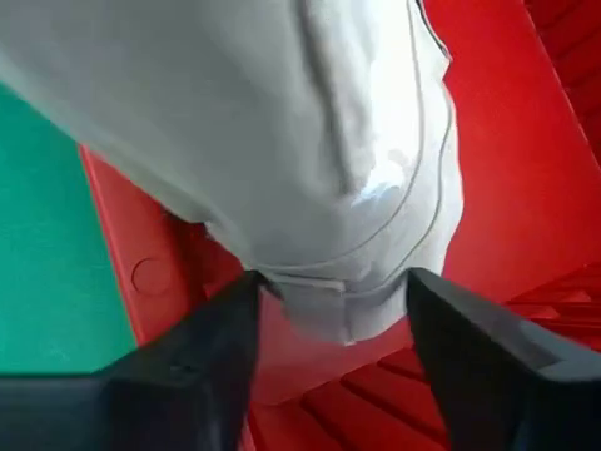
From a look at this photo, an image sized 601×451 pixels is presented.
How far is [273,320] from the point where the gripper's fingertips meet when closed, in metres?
0.173

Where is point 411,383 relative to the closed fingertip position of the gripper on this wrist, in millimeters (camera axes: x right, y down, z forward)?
(56, 72, 124)

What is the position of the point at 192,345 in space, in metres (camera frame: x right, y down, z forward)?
(-0.018, 0.019, 0.065)

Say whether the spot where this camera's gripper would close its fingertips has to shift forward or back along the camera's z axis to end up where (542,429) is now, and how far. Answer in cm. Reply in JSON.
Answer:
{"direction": "back", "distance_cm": 5.1}

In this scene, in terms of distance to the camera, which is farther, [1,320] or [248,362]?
[1,320]

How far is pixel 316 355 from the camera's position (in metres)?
0.277

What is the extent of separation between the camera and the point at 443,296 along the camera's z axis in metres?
0.087

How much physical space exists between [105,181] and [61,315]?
19.5 centimetres

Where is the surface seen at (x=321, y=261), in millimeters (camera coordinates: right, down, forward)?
(5, 9, 99)

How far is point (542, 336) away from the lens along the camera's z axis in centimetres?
7.0

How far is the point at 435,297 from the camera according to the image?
3.47 inches

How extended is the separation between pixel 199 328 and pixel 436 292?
51mm

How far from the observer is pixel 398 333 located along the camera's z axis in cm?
29.3

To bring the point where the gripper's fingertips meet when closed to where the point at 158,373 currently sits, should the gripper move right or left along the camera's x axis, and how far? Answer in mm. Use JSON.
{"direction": "left", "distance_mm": 28}

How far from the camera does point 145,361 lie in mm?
60

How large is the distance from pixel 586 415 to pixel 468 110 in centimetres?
34.7

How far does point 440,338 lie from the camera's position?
0.087 metres

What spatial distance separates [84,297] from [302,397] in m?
0.165

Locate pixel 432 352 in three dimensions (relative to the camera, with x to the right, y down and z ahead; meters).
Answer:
(0.030, 0.028, 0.091)

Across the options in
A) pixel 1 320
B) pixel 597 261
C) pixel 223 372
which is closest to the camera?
pixel 223 372

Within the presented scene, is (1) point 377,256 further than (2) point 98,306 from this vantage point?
No

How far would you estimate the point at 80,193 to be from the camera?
291mm

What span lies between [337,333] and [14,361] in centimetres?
24.7

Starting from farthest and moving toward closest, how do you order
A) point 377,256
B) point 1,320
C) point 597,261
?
point 597,261
point 1,320
point 377,256

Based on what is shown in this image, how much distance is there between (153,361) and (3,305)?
0.269m

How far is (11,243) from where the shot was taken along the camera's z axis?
10.66 inches

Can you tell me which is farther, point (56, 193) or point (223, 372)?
point (56, 193)
